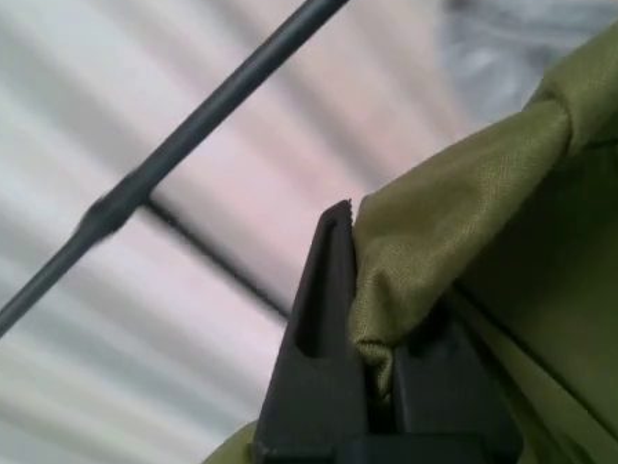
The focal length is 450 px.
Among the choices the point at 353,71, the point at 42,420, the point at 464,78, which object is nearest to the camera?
the point at 464,78

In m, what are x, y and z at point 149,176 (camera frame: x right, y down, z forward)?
(-0.151, -0.053, 0.428)

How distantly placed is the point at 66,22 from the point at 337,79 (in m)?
0.566

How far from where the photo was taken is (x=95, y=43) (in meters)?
0.891

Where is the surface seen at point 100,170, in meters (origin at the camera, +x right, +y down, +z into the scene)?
(-0.477, -0.141, 1.029)

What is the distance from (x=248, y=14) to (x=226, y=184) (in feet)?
1.355

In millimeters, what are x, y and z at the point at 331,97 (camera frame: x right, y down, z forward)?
(56, -322, 1066)

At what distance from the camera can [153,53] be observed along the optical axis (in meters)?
0.917

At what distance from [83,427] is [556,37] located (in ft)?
5.275

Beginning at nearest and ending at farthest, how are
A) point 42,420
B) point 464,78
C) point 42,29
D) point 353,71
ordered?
1. point 464,78
2. point 42,29
3. point 353,71
4. point 42,420

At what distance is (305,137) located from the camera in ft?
3.623

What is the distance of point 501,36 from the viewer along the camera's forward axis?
42.2 centimetres

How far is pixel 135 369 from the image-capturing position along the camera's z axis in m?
1.356

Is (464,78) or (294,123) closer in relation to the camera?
(464,78)

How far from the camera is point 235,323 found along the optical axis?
1386 millimetres

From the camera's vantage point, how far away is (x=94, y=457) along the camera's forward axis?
1490mm

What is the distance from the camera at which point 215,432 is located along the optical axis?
153.3cm

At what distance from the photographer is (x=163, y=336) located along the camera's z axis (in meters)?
1.340

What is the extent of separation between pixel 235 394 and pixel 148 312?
0.419 metres

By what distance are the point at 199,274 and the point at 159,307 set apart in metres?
0.179

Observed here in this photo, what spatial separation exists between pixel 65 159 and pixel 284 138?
19.64 inches

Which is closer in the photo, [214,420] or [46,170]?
[46,170]

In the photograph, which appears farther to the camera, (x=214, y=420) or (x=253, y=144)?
(x=214, y=420)
